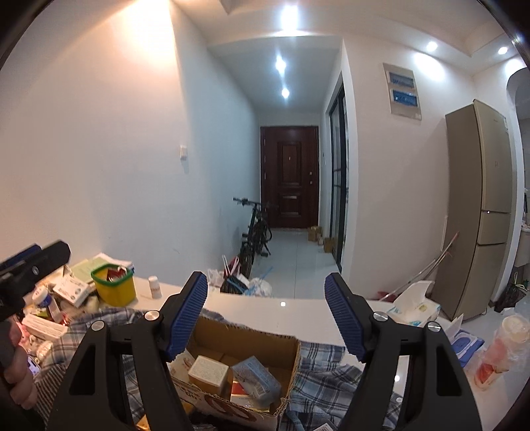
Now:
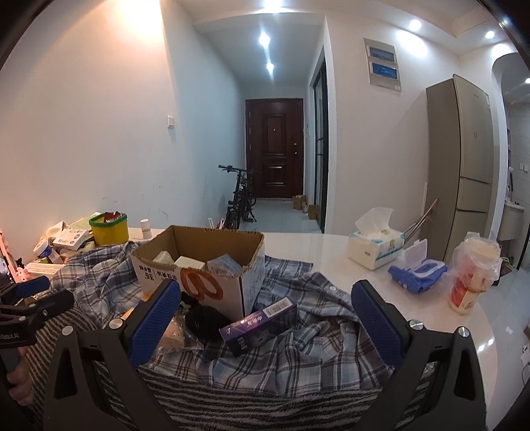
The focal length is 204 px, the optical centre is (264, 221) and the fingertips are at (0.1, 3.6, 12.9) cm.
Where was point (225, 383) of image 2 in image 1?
out of view
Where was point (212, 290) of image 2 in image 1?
[243, 415]
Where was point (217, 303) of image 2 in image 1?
[248, 422]
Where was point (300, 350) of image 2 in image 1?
out of view
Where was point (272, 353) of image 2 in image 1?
out of view
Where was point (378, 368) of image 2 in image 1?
out of view
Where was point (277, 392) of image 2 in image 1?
out of view
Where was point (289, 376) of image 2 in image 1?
out of view
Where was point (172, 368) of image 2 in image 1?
out of view
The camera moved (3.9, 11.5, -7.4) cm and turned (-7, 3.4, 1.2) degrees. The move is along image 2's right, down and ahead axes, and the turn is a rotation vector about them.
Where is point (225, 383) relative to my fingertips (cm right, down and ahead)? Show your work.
Match in image 1: out of view, so can't triangulate
Depth by eye ≈ 17.7 cm
Right of the camera ≈ -4.4 cm
Down from the camera ≈ 18.6 cm
From the fingertips = (right, down, depth) - fingertips = (-4.4, 18.6, 17.7) - (0.1, 3.6, 12.9) = (-4.5, 15.0, 4.8) cm
Would the fingertips close on that exact spot? no
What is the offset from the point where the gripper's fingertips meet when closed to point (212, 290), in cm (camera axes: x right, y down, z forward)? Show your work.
Match in image 1: (243, 415)
Lens distortion: too large to triangulate
Depth by eye ≈ 25.4 cm
Right of the camera ≈ -6.9 cm
Down from the camera ≈ 9.1 cm
From the fingertips = (right, down, depth) - fingertips = (-6.9, 9.1, 25.4) - (0.1, 3.6, 12.9) = (-7.0, 5.5, 12.5) cm
Would the fingertips close on that exact spot? no
